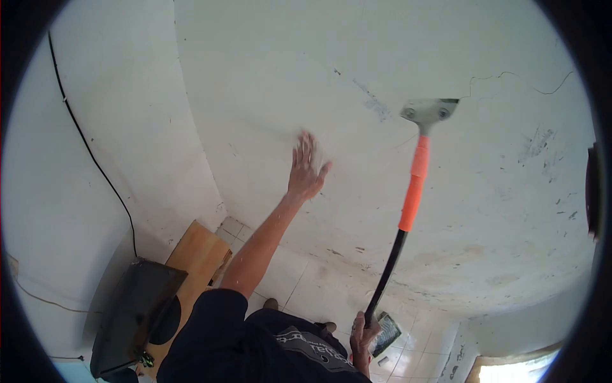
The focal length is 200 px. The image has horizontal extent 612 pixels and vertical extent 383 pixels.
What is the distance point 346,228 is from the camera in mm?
828

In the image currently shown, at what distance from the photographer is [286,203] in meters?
0.469

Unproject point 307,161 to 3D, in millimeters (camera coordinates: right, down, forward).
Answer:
(13, -82, 524)

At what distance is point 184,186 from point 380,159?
0.890 m

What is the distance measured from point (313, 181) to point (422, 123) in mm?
305

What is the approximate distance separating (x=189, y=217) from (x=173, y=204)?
23.0cm

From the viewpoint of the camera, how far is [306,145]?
520mm

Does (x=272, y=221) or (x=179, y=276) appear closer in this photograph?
(x=272, y=221)

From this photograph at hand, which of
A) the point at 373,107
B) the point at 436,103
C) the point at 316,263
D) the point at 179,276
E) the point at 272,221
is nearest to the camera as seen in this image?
the point at 436,103

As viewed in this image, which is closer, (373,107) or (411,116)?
(411,116)

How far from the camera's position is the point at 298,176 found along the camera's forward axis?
0.517 m

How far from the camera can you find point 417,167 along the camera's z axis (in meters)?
0.286

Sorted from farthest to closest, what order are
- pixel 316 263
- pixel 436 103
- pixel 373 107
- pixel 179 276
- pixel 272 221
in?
pixel 316 263 > pixel 179 276 > pixel 272 221 > pixel 373 107 > pixel 436 103

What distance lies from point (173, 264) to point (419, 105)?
1.327m

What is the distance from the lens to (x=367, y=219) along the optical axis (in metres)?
0.706

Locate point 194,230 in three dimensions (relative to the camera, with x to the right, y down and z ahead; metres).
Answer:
(-0.672, 0.236, 1.081)

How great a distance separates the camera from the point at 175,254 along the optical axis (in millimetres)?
978

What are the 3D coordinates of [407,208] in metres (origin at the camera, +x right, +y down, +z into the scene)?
(0.186, 0.030, 0.312)

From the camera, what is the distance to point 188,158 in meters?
0.796

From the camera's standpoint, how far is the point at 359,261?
1070mm

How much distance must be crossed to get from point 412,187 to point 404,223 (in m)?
0.069

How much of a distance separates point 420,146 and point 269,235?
356mm
